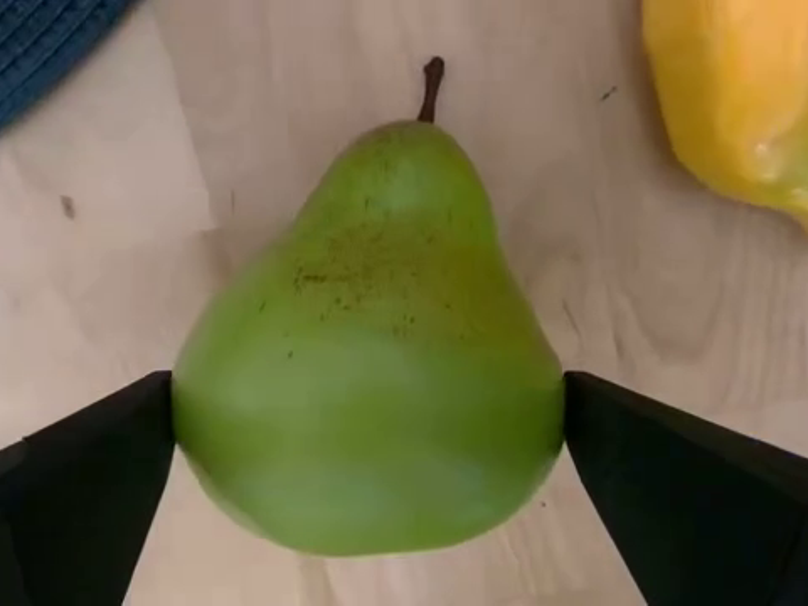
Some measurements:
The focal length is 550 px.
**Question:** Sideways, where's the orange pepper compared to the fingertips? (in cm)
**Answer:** 6.7cm right to line up with the orange pepper.

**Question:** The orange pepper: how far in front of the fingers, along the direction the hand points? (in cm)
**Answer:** It's 1.1cm.

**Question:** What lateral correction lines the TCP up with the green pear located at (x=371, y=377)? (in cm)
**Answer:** That's 0.3cm left.

